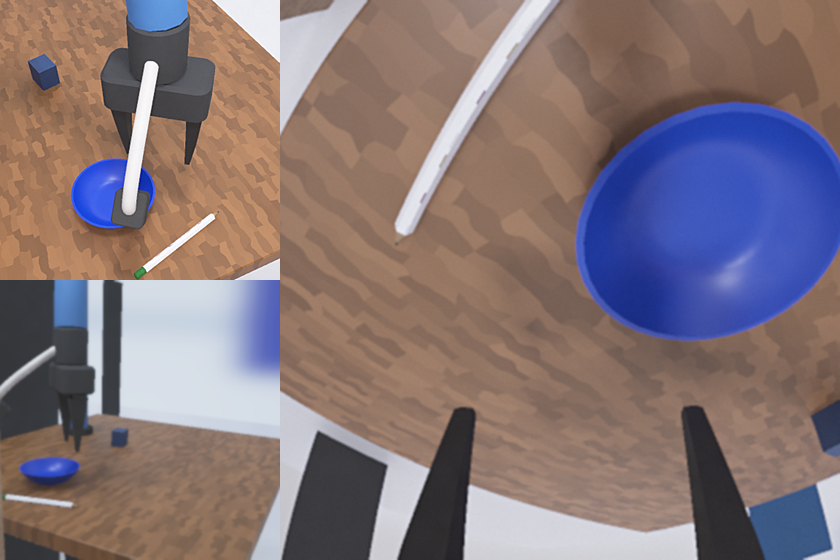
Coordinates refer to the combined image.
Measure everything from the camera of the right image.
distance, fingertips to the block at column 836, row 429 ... 12 in.
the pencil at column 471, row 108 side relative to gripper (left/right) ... Left.
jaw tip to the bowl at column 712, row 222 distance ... 4 in.
